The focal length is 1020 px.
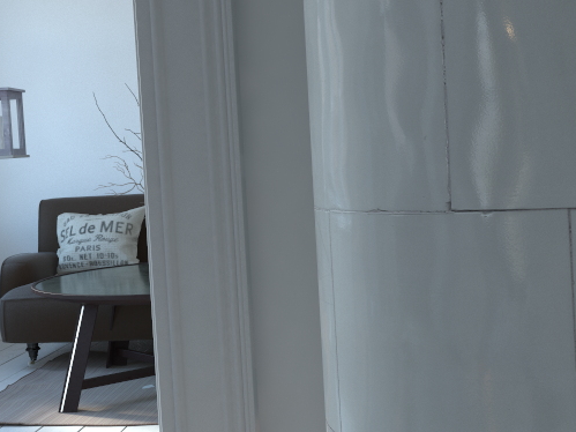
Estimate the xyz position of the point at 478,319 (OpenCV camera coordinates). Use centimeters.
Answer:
(23, 12, 121)

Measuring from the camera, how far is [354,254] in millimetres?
1338

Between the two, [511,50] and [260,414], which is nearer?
[511,50]

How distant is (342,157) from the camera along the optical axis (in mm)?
1349

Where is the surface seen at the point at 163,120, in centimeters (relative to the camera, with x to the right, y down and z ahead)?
(-22, -17, 181)

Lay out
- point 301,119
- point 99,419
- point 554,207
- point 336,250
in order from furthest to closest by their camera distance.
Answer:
point 99,419 > point 301,119 > point 336,250 > point 554,207

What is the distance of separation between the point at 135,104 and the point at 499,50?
4927mm

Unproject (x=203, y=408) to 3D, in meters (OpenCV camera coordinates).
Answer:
(-0.15, 0.34, 1.84)

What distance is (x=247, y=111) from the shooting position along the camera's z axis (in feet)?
6.05

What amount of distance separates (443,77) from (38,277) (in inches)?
175

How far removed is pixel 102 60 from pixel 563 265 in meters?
5.07

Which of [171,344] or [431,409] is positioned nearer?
[431,409]

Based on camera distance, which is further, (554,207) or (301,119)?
(301,119)

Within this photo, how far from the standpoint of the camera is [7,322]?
5.15m

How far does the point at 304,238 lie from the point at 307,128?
0.65 feet

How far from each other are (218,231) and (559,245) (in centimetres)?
77

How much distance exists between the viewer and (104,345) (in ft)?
18.9

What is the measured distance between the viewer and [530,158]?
3.84 ft

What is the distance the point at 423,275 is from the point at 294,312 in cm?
64

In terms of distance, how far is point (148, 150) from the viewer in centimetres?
182

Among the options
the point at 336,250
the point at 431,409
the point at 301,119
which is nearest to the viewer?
the point at 431,409

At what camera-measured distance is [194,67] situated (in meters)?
1.80

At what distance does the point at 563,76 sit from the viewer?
3.78 ft
